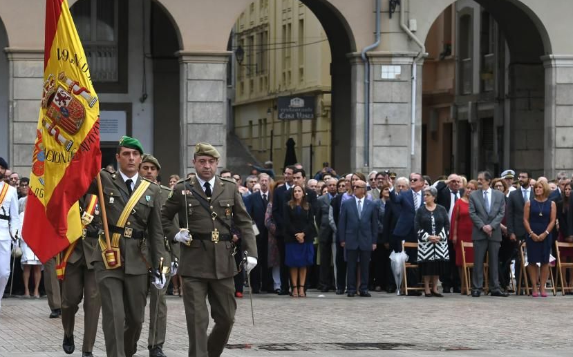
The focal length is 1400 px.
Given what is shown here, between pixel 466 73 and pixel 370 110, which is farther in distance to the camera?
pixel 466 73

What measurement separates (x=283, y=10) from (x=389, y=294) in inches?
1396

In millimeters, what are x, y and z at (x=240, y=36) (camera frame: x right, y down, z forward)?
(-2148, -6572, 65173)

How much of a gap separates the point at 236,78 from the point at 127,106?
29.7m

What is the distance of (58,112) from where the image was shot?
1293cm

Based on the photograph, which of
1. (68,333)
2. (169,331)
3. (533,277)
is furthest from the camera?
(533,277)

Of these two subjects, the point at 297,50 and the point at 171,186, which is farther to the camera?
the point at 297,50

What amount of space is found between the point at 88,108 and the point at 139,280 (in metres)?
1.82

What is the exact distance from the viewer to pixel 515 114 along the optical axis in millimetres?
36912

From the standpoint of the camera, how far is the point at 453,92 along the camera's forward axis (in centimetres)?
4630

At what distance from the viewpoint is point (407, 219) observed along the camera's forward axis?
2303 cm

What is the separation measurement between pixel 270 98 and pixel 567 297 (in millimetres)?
36625

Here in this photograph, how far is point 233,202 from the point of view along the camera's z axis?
40.1 feet

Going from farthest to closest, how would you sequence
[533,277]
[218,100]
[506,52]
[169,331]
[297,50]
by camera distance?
[297,50]
[506,52]
[218,100]
[533,277]
[169,331]

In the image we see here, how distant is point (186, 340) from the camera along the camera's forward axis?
15.4m

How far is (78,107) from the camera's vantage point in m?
12.8

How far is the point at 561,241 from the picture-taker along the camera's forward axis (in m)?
23.9

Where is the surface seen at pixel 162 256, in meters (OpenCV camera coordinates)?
(-1.06, 0.67, 11.98)

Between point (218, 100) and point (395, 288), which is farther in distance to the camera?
point (218, 100)

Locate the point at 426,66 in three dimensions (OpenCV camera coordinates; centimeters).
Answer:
(483, -387, 4858)

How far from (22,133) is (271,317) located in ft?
41.2

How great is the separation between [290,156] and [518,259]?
21642mm

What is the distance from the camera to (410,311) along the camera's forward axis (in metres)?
19.7
